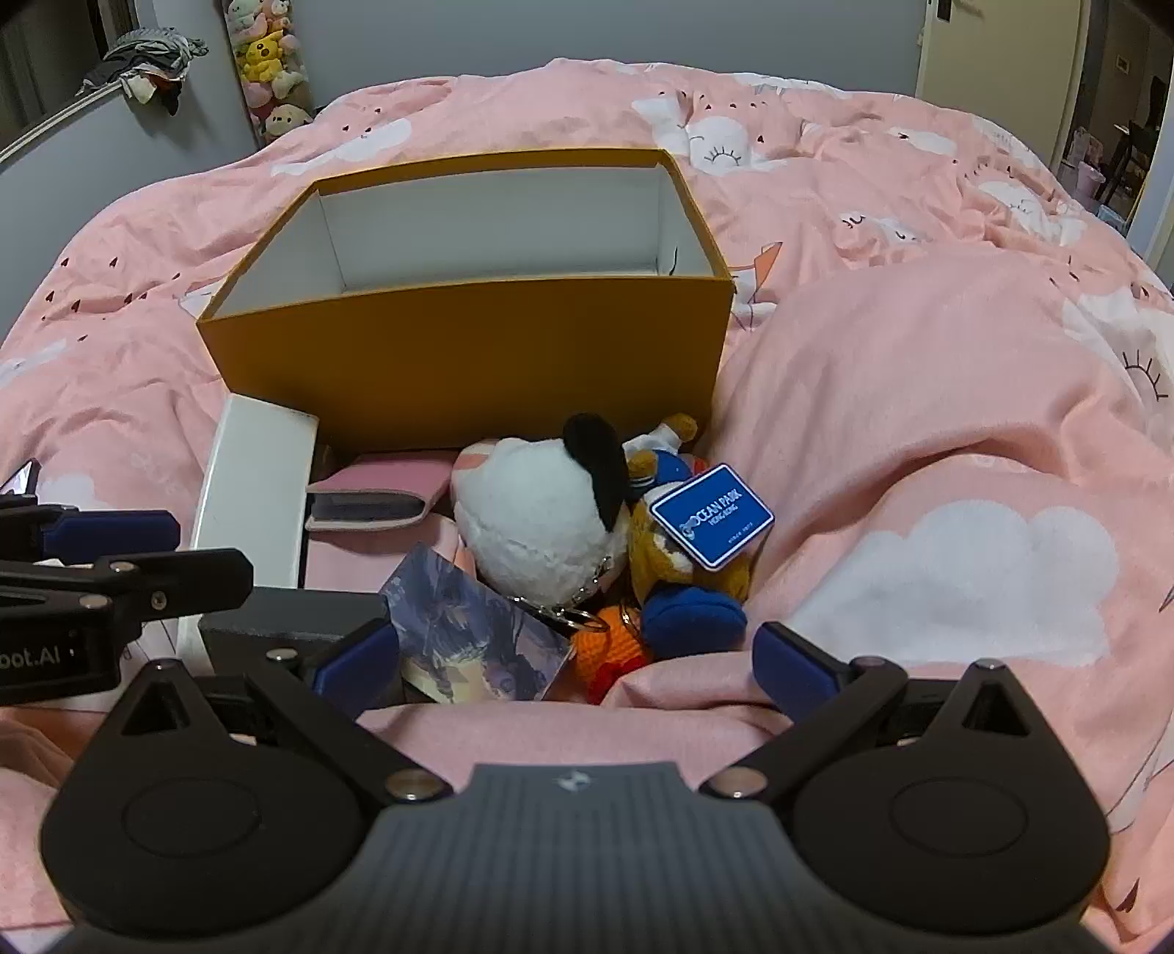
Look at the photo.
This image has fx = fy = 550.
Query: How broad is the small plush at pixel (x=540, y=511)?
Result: approx. 0.077 m
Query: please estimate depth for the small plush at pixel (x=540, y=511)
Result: approx. 0.238 m
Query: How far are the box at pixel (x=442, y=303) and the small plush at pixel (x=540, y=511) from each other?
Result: approx. 0.115 m
